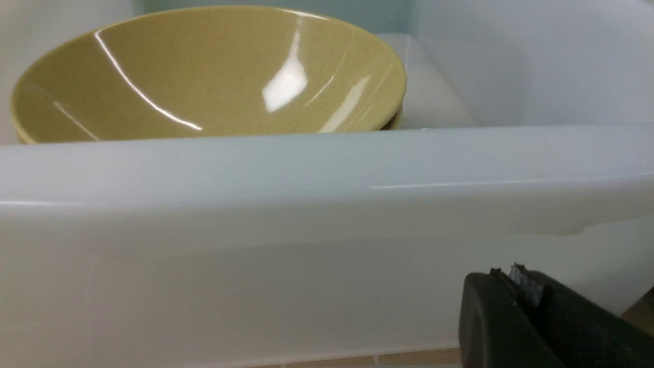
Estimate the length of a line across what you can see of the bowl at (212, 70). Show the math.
Physical size ≈ 22.3 cm
Edge pixels: (20, 78), (402, 64)
Apparent size = √((402 − 20)² + (78 − 64)²) = 382 px
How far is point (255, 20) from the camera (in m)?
0.36
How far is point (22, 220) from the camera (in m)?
0.12
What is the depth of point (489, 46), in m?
0.41
